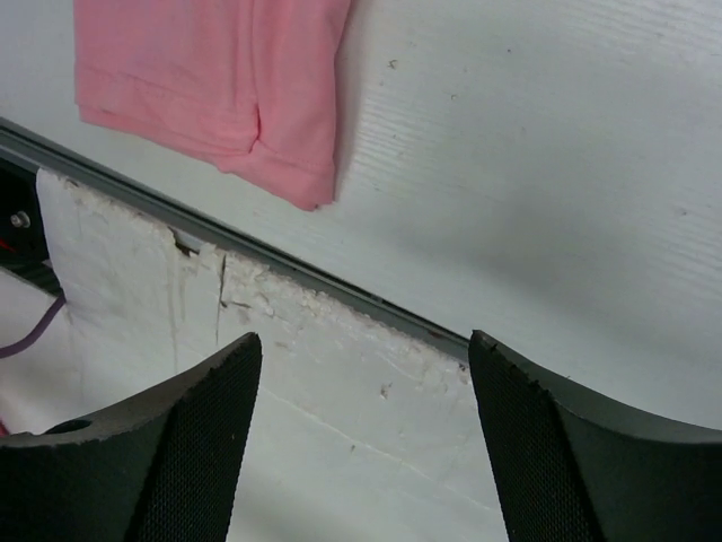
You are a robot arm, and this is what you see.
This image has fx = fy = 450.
Looking at point (153, 68) and point (698, 217), the camera sits closer to point (698, 217).
From the viewpoint, point (536, 294) is farther than point (621, 22) by approximately 5 centimetres.
Looking at point (609, 123) and point (59, 45), the one further back is point (59, 45).
